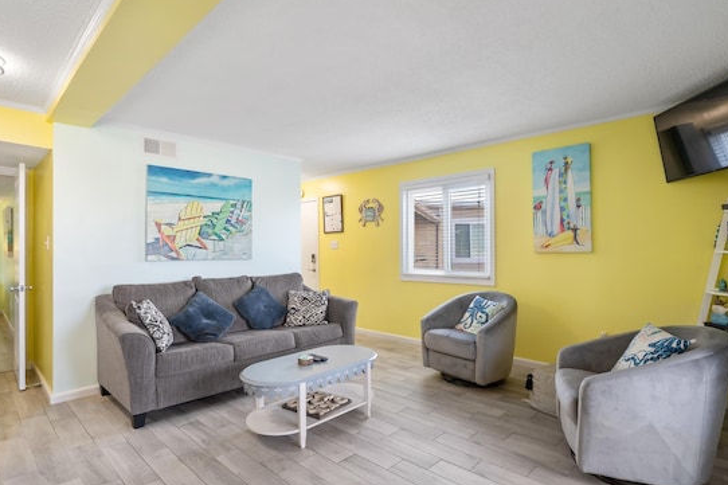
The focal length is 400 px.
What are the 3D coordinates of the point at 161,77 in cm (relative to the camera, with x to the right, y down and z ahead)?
(-138, -112, 265)

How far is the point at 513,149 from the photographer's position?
436 cm

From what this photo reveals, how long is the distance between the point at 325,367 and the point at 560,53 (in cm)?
251

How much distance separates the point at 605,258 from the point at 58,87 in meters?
4.70

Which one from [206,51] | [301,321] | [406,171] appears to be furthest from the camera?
[406,171]

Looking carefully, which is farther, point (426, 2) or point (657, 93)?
point (657, 93)

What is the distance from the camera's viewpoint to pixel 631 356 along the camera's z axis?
2387mm

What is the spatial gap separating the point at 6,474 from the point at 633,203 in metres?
4.93

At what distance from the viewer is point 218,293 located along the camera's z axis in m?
3.89

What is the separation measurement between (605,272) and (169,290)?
4045 millimetres

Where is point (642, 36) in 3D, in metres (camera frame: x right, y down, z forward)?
(1.57, -1.16, 2.32)

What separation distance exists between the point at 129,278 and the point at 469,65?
11.2 feet

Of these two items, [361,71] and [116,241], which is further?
[116,241]

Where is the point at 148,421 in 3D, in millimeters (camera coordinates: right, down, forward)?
(-1603, 1327, 2854)

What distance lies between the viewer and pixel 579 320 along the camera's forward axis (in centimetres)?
391

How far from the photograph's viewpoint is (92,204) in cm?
343

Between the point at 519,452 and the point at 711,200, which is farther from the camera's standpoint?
the point at 711,200

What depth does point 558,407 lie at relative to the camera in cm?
273

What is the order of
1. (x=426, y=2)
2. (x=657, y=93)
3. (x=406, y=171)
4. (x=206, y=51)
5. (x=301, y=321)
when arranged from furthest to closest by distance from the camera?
(x=406, y=171)
(x=301, y=321)
(x=657, y=93)
(x=206, y=51)
(x=426, y=2)

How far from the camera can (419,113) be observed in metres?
3.50

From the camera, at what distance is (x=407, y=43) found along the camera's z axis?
2.30 m

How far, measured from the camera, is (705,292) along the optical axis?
3.07 m

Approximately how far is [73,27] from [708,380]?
3.70m
